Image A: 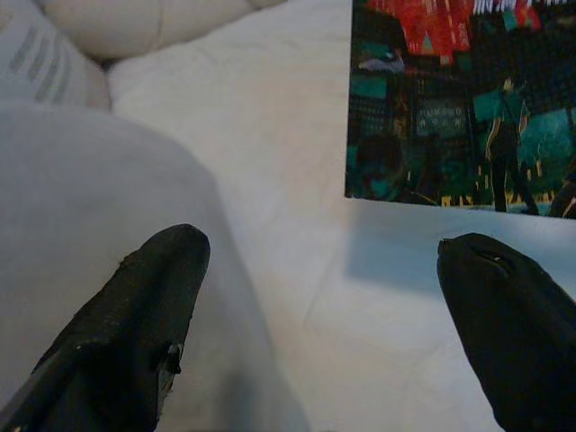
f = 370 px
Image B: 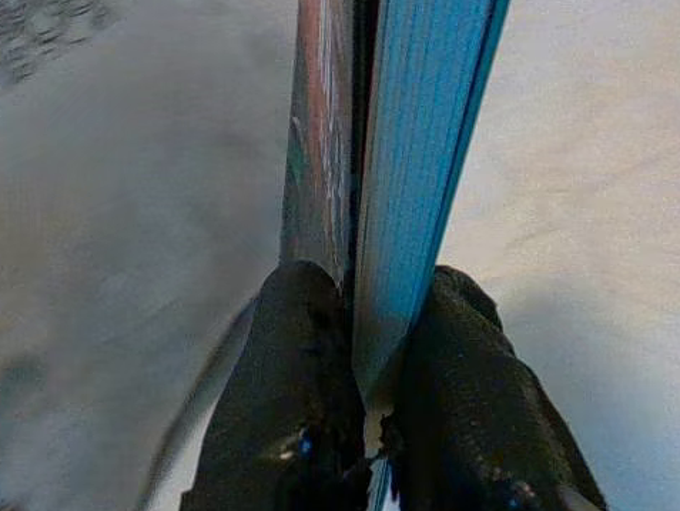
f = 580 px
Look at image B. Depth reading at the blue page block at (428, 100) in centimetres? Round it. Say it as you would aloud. Six centimetres
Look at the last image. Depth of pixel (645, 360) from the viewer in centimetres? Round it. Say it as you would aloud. Thirty centimetres
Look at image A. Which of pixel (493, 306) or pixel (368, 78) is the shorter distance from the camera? Pixel (493, 306)
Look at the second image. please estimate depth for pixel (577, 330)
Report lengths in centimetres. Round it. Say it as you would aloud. Thirty-three centimetres
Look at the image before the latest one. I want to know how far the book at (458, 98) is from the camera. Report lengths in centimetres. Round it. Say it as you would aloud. Twenty-three centimetres
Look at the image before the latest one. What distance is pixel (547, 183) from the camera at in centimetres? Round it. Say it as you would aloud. Twenty-one centimetres
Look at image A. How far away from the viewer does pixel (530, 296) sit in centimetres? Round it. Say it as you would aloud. Seven centimetres
